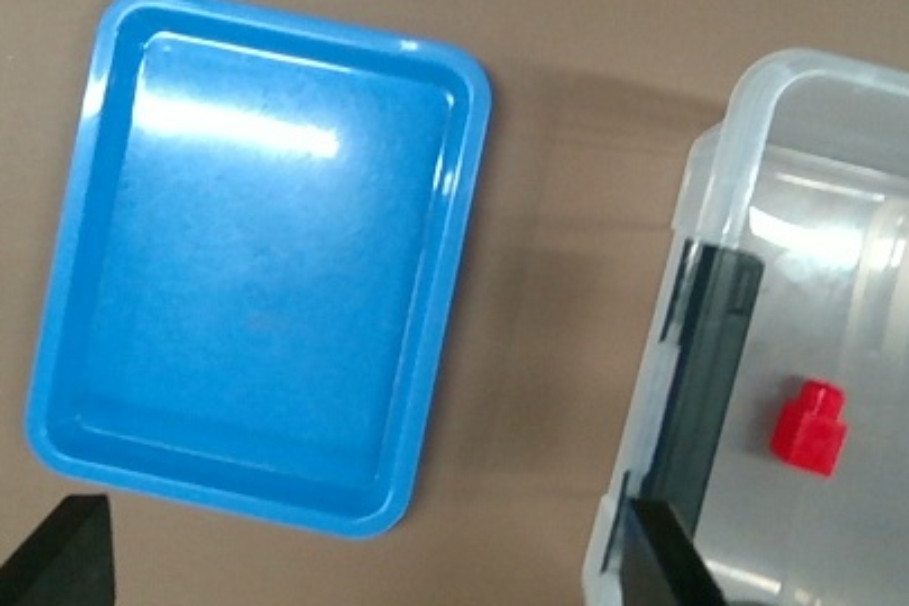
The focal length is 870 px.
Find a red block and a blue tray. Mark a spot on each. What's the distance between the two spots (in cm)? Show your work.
Red block: at (811, 434), depth ≈ 55.7 cm
Blue tray: at (272, 182), depth ≈ 60.0 cm
Gap across the image ≈ 39.0 cm
Depth gap = 60.0 - 55.7 = 4.3 cm
Straight-line distance = √(gap across the image² + depth gap²) = √(39.0² + 4.3²) = 39.2 cm
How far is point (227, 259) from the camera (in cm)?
60.3
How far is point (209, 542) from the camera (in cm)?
61.0
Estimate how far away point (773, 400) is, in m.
0.593
